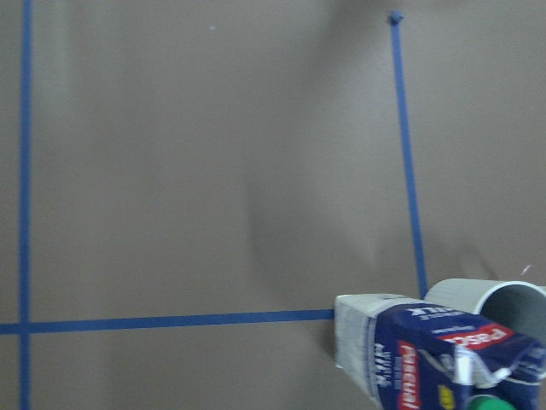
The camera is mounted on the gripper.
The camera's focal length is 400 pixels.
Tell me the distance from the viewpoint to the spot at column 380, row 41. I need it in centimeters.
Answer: Roughly 45.5 cm.
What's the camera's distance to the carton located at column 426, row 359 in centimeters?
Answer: Roughly 24.5 cm.
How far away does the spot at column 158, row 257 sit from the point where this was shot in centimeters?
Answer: Roughly 39.9 cm.
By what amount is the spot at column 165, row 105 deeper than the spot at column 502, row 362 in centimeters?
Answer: Roughly 20.3 cm.
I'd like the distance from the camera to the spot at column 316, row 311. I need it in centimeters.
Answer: Roughly 40.9 cm.
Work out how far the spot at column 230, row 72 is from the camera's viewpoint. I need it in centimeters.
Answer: Roughly 43.1 cm.
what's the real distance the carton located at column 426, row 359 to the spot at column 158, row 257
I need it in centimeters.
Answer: Roughly 26.5 cm.
